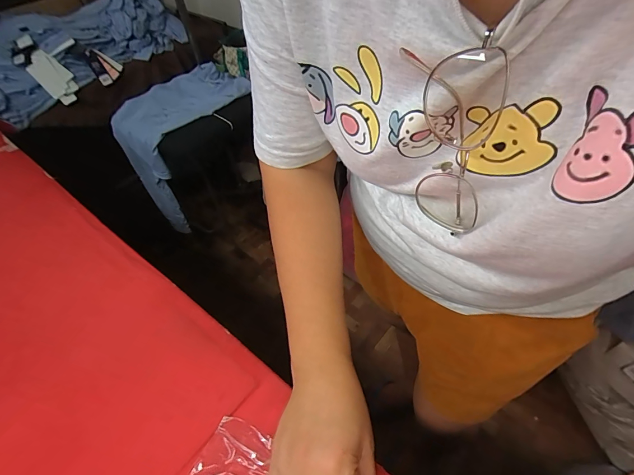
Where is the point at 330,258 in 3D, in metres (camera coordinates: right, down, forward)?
(0.014, 0.022, 0.363)

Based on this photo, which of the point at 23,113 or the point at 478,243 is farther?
the point at 23,113

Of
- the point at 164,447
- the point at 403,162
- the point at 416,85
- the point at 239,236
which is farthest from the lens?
the point at 239,236

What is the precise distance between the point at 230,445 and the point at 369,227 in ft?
0.912

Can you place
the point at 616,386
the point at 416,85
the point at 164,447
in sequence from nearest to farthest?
the point at 416,85 → the point at 164,447 → the point at 616,386

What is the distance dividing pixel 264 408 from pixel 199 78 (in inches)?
51.02

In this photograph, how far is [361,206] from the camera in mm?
407

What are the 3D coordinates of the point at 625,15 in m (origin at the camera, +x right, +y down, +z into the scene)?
(0.117, -0.084, 0.129)

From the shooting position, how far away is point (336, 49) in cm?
23.6

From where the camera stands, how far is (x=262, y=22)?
269 millimetres

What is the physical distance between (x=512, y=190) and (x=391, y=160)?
0.285 feet

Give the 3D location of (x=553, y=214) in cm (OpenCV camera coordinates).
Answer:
(12.3, -1.2, 17.8)

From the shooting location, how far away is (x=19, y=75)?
1.234 metres

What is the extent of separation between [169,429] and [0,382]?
238mm

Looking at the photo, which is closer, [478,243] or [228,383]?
[478,243]

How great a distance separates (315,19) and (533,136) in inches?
6.48

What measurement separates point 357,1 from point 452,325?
17.68 inches

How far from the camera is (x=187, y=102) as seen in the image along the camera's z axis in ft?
4.077

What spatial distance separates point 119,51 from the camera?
1.335 metres

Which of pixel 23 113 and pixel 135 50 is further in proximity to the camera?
pixel 135 50

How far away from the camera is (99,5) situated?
1.343m

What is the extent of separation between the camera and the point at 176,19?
1469 millimetres

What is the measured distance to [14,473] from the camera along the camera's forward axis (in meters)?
0.342
